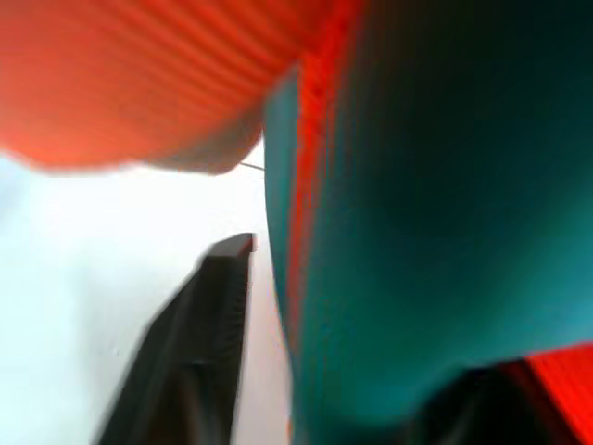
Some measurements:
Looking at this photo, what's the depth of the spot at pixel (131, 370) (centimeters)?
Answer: 6.1 centimeters.
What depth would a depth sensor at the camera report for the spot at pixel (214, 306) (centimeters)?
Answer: 6.8 centimeters.
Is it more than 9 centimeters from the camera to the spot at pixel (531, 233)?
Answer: No.
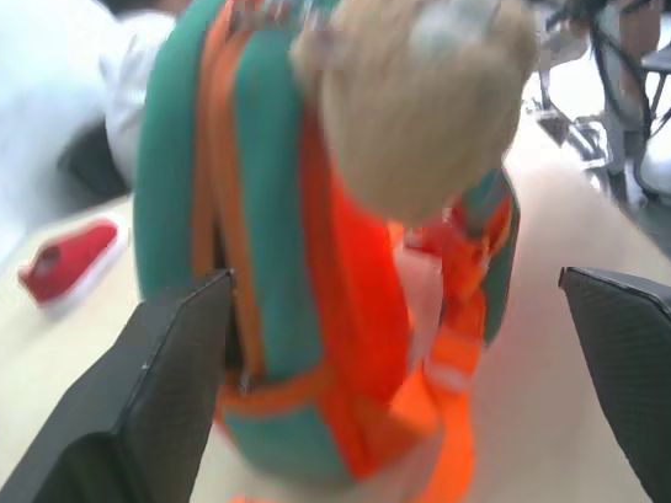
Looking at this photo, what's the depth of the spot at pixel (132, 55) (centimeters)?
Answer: 87.6 centimeters.
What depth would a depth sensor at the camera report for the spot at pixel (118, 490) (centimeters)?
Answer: 6.0 centimeters.
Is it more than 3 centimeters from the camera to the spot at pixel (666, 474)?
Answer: Yes.
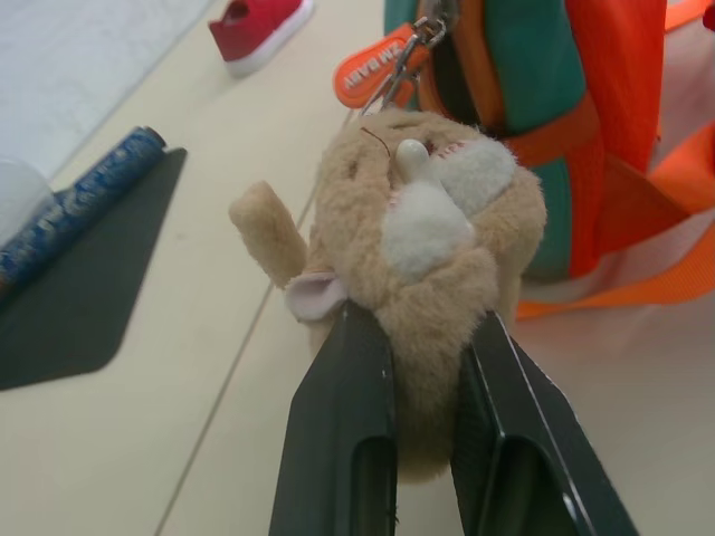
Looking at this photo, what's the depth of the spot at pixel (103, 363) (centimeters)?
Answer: 32.5 centimeters.
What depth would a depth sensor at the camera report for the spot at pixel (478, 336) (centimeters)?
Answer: 7.1 centimeters.
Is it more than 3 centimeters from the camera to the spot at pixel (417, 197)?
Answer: Yes.
